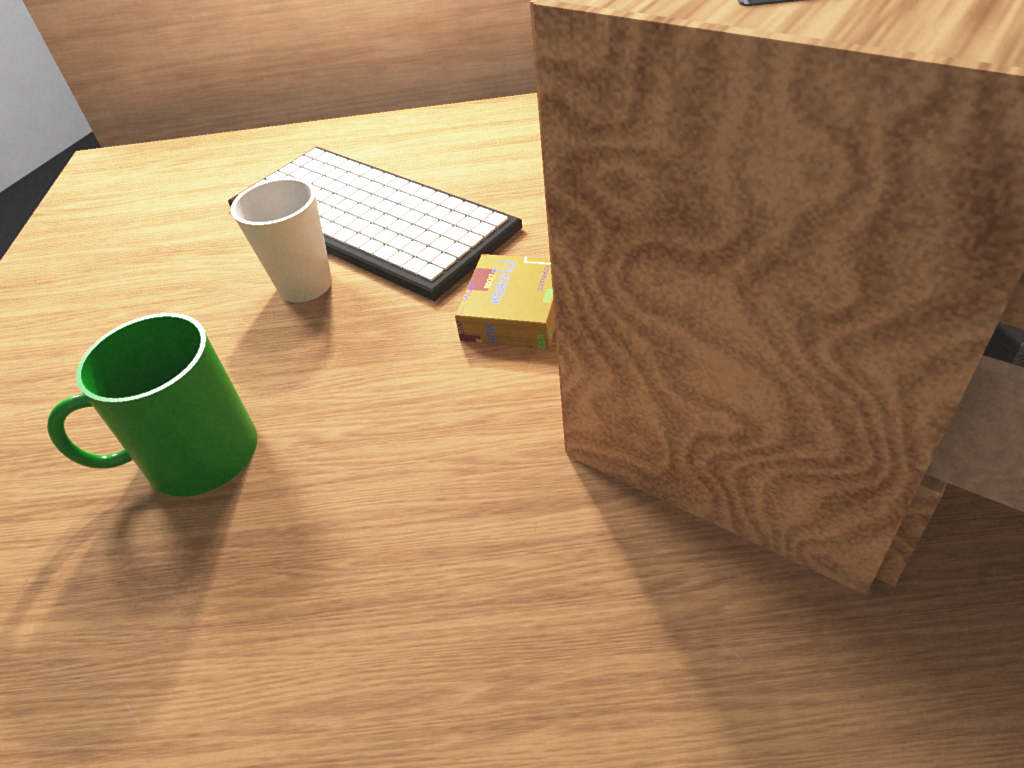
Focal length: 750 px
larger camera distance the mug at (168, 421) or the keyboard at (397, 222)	keyboard
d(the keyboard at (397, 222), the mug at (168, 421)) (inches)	12.8
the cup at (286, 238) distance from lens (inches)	24.9
